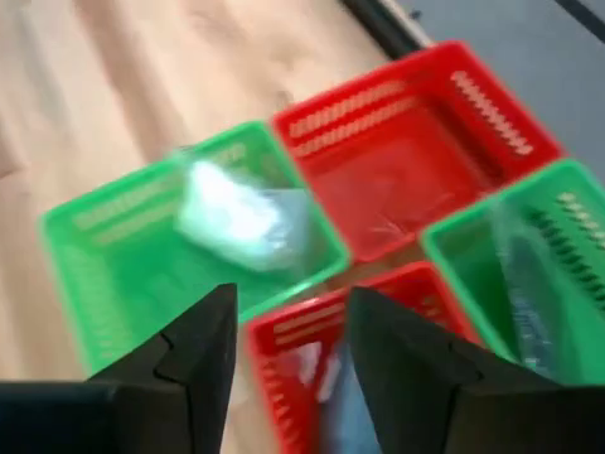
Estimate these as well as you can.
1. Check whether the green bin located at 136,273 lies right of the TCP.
No
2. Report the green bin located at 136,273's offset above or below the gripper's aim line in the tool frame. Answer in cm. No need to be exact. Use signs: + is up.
-7
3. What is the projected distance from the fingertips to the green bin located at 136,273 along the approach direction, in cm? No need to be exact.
16
